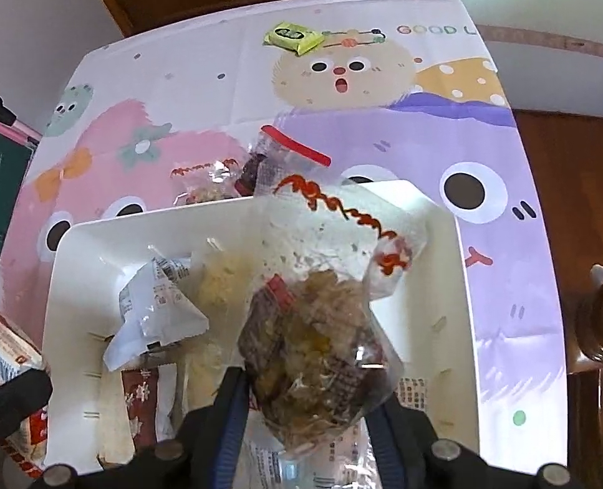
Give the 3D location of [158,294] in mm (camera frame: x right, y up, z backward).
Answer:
(-108, -36, -270)

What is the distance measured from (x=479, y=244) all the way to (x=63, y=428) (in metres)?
0.395

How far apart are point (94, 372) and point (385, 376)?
0.306m

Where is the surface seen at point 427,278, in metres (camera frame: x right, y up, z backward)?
(0.101, -0.027, -0.294)

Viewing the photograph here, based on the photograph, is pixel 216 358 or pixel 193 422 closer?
pixel 193 422

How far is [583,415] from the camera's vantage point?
1.416 feet

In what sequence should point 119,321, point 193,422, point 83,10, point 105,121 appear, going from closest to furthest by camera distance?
point 193,422
point 119,321
point 105,121
point 83,10

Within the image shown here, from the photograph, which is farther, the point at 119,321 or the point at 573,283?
the point at 573,283

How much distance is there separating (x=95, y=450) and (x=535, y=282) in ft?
1.395

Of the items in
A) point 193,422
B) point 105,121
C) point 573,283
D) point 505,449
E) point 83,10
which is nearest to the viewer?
point 193,422

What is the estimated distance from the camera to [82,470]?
0.251 m

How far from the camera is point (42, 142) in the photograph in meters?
0.499

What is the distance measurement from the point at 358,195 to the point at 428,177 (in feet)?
0.803

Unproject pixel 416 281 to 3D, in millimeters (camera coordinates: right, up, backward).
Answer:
(94, -30, -302)

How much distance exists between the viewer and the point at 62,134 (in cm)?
49.2

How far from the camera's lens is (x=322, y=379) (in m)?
0.098

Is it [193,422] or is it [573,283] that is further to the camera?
[573,283]

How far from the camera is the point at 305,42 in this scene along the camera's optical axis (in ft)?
1.444

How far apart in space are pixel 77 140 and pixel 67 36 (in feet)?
3.583

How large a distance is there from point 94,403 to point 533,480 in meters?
0.347

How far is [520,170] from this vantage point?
1.091ft

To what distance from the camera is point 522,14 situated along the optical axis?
0.791m

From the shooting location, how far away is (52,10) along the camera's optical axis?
998mm
